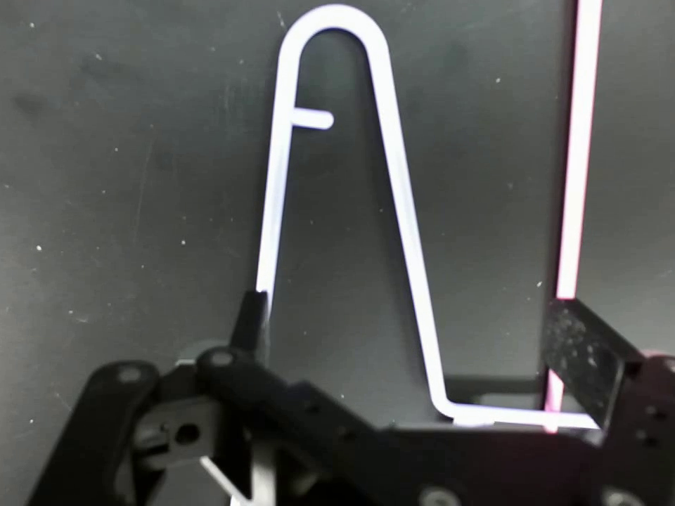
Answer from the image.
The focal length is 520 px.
* **real distance the spot at pixel (280, 456) to the spot at pixel (79, 469):** 3.4 centimeters
* **the spot at pixel (79, 469) range from camera:** 8.0 centimeters
* **the spot at pixel (511, 394) distance to camera:** 27.3 centimeters
